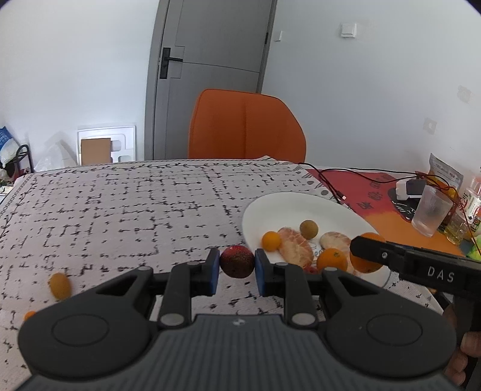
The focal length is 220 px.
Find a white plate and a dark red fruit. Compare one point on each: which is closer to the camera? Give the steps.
White plate: at (271, 212), depth ≈ 31.5 cm
Dark red fruit: at (236, 260), depth ≈ 13.5 cm
Compare the depths: 13.5 < 31.5
Closer to the camera: dark red fruit
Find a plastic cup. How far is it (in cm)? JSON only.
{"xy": [428, 212], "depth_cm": 37.9}
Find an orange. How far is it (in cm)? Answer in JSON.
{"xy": [361, 265], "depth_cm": 17.7}
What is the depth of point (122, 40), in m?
1.079
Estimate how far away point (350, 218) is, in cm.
32.1
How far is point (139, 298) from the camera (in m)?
0.071
